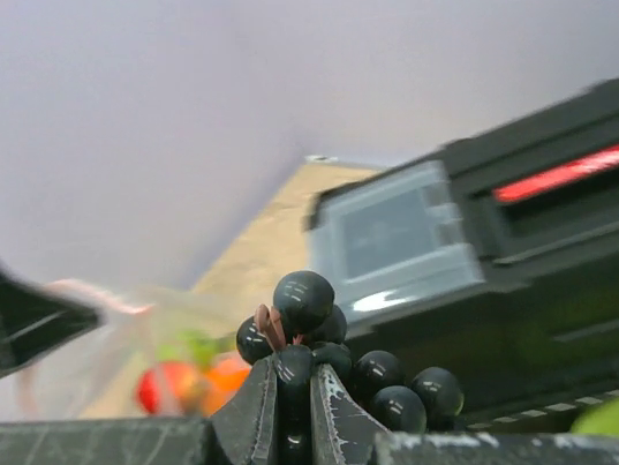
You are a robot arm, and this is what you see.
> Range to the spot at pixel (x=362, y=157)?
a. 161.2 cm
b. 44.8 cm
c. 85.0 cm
c
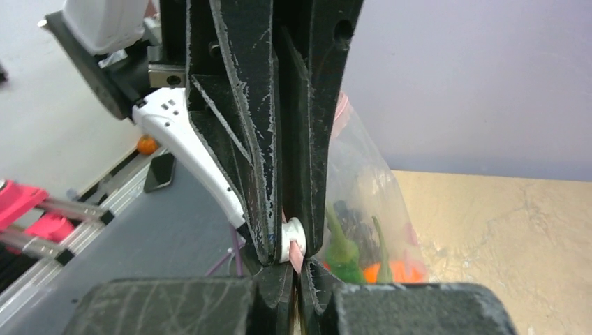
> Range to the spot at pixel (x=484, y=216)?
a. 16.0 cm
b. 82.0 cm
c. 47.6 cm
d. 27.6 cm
c
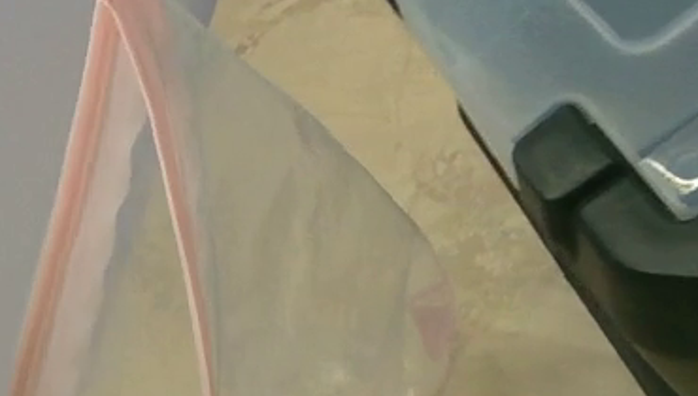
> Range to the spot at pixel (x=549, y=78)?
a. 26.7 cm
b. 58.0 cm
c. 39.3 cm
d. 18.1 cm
d
